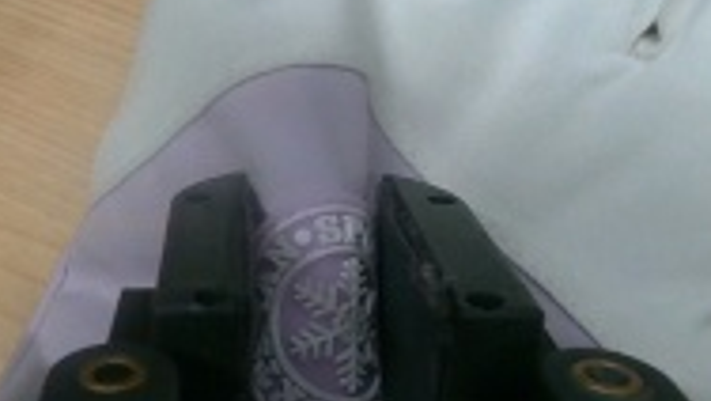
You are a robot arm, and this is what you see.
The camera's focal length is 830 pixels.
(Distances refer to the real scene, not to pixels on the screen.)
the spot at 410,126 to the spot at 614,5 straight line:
5 centimeters
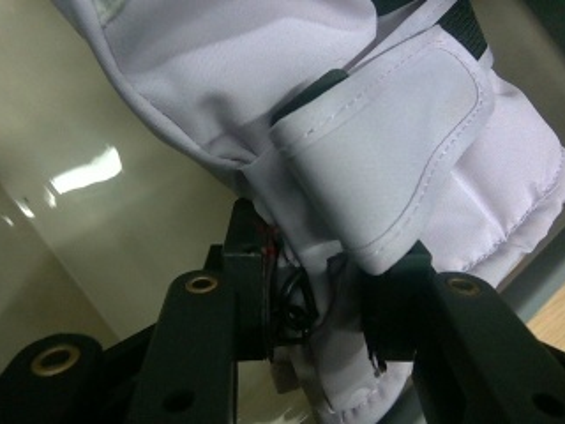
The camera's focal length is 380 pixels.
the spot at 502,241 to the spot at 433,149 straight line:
3 centimeters
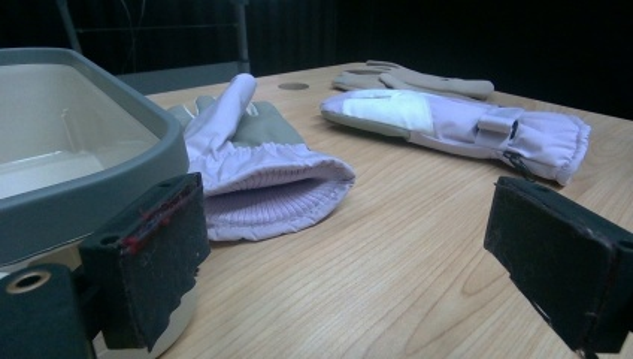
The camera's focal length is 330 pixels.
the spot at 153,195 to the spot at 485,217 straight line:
22 centimeters
